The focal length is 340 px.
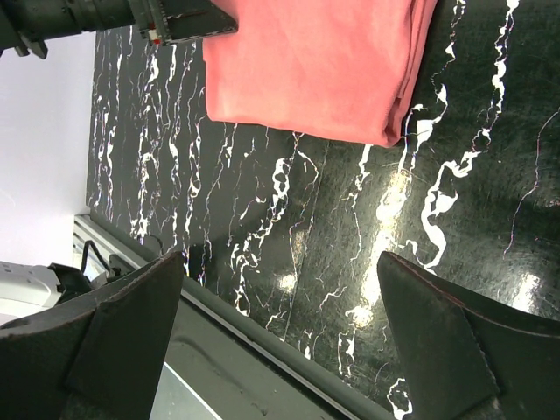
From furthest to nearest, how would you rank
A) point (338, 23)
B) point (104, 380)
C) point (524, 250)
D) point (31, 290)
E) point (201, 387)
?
1. point (201, 387)
2. point (31, 290)
3. point (338, 23)
4. point (524, 250)
5. point (104, 380)

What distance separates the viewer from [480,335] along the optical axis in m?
0.073

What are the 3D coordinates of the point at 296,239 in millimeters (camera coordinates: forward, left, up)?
(373, -14, -28)

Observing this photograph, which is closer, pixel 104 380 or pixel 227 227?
pixel 104 380

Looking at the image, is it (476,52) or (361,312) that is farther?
(361,312)

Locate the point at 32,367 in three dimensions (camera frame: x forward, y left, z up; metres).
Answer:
(0.060, 0.045, -0.027)

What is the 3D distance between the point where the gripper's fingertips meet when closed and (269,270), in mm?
258

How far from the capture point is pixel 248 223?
420mm

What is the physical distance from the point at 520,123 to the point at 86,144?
0.784 m

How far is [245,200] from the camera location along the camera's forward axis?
0.422m

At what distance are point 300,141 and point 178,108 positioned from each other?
0.767 feet

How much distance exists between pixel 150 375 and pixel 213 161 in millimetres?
367

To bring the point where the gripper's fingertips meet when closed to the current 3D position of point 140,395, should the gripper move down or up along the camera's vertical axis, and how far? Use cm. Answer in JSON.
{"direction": "down", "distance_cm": 3.7}

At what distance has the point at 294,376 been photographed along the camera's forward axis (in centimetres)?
39.5

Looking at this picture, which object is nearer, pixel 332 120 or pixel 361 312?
pixel 332 120

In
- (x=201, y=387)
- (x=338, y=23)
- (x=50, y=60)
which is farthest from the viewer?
(x=50, y=60)

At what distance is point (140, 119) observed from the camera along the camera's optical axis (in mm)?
575

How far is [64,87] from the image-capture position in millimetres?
684

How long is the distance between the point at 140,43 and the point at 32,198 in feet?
1.355

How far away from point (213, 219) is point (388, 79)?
284mm

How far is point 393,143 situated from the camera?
289mm

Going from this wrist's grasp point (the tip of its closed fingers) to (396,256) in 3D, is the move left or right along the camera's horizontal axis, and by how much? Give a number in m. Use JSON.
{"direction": "right", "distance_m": 0.046}

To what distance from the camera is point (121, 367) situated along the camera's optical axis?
0.092 meters

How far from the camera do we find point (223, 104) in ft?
1.315

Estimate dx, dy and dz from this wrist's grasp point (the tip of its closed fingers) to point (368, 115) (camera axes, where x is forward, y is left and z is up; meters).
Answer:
(0.130, -0.071, 0.099)

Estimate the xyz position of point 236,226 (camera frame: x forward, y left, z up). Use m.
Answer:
(0.434, 0.059, -0.016)

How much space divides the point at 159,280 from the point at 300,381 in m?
0.324
